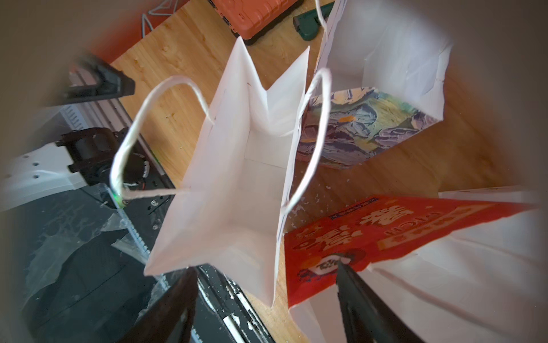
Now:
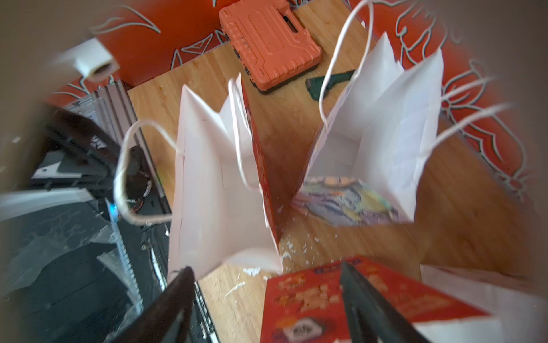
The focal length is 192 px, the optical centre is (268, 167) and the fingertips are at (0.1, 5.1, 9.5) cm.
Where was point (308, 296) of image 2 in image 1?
[328, 238]
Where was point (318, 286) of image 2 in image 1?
[338, 228]
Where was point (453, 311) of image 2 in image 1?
[496, 212]
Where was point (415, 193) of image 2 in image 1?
[441, 90]
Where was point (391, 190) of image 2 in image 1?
[410, 100]
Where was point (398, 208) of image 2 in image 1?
[423, 113]
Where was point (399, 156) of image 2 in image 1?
[414, 61]
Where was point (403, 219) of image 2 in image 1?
[429, 123]
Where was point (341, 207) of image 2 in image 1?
[352, 139]
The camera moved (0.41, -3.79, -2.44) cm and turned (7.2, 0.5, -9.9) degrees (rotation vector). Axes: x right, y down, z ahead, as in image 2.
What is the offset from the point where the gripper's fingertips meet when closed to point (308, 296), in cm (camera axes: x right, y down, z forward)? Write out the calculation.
Match in image 1: (328, 238)
Lens distortion: small, but non-square pixels can throw off triangulation
Depth ~ 28.2 cm
Right of the camera ~ 5.9 cm
Down from the camera ~ 17.7 cm
From the fingertips = (right, down, depth) - fingertips = (5.9, 17.7, 28.2) - (0.1, 5.1, 9.5) = (5.8, 12.6, 18.7) cm
Between the fingers? no
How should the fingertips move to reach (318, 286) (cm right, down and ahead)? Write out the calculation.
Match in image 1: (338, 228)
Lens distortion: small, but non-square pixels can throw off triangulation
Depth ~ 30.7 cm
Right of the camera ~ 8.1 cm
Down from the camera ~ 17.8 cm
From the fingertips = (right, down, depth) - fingertips = (8.1, 17.8, 30.7) - (0.1, 5.1, 9.5) = (8.0, 12.7, 21.2) cm
Between the fingers? no
